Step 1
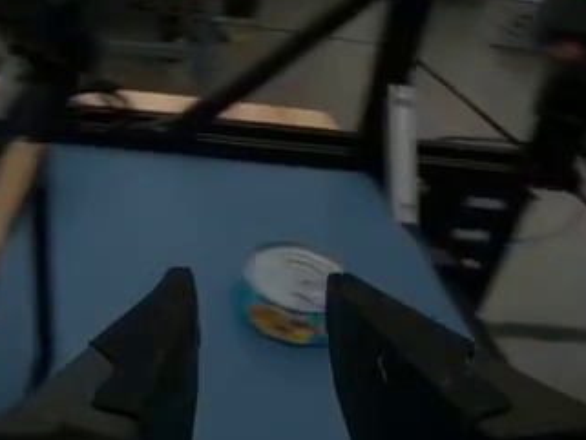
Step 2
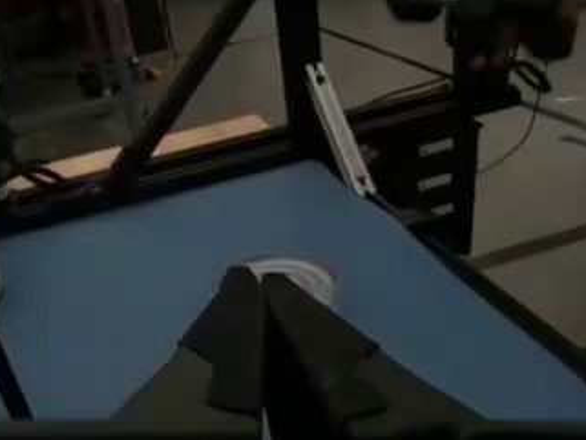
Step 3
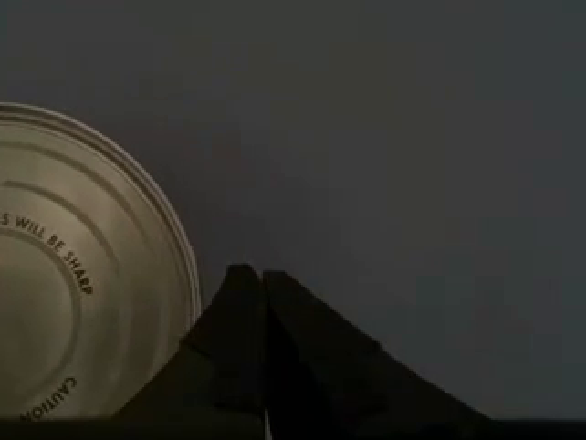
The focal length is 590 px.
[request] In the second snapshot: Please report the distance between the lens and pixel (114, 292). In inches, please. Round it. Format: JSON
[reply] {"result_in": 19}
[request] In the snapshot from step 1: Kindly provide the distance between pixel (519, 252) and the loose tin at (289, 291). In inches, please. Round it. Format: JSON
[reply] {"result_in": 84}
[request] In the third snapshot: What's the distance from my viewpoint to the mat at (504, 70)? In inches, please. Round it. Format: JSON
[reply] {"result_in": 7}
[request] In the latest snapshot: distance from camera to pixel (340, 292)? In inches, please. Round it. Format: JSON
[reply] {"result_in": 6}
